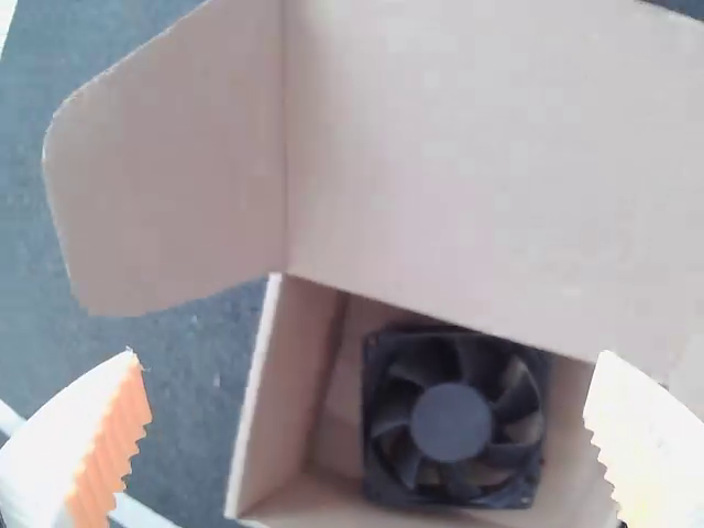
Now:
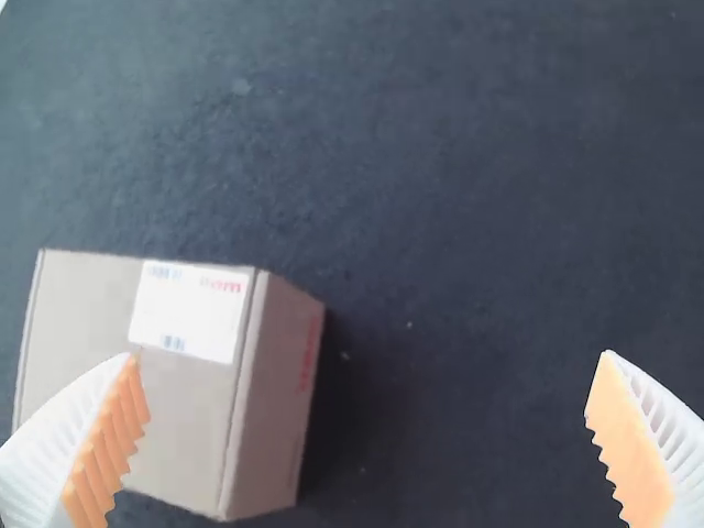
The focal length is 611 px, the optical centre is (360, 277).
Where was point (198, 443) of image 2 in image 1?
out of view
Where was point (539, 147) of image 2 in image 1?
out of view
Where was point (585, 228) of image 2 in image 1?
out of view
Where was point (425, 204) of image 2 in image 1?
out of view
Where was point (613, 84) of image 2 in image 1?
out of view
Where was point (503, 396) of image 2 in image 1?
out of view
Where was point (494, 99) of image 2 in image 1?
out of view
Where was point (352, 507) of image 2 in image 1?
out of view
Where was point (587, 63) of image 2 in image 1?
out of view
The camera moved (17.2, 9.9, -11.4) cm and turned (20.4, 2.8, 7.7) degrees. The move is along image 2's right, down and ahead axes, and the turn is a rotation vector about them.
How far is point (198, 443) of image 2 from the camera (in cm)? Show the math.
Match in image 1: out of view, so can't triangulate
Depth ≈ 28.4 cm
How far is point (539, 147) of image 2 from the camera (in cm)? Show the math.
Match in image 1: out of view, so can't triangulate
Depth ≈ 36.2 cm
